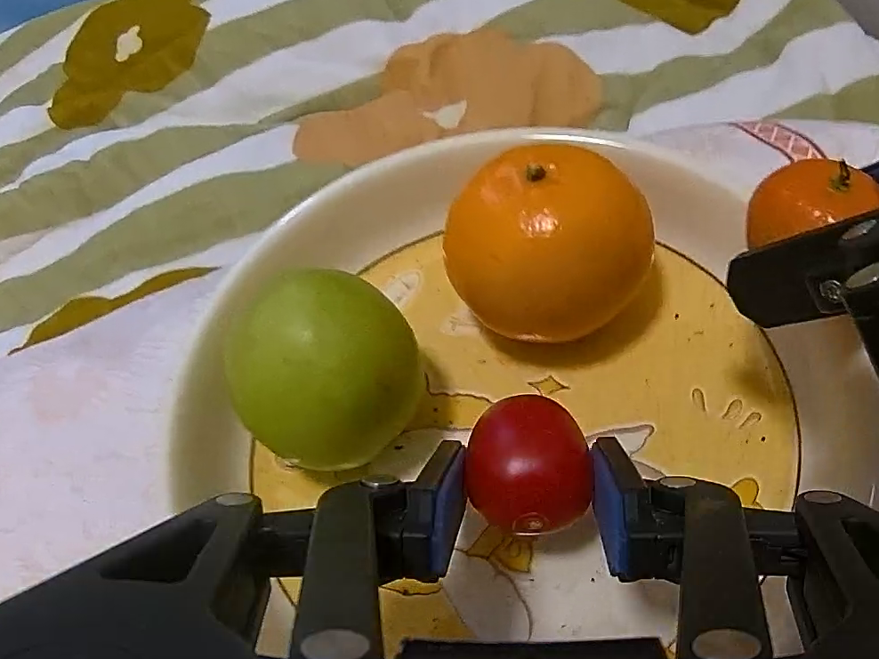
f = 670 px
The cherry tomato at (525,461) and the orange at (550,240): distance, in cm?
approx. 6.3 centimetres

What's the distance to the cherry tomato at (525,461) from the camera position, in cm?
approx. 13.8 centimetres

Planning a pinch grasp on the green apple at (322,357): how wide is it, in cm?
approx. 5.1 centimetres

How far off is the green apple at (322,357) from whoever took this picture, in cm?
approx. 15.5 centimetres

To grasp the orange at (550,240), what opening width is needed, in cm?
approx. 5.8 centimetres

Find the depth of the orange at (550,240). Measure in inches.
approx. 7.0 inches

